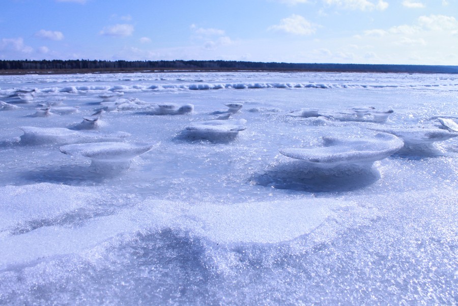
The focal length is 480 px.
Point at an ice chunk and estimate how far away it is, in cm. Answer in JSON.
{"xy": [348, 150], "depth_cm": 157.2}
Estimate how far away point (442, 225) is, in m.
1.22
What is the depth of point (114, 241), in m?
1.14
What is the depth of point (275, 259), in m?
1.07
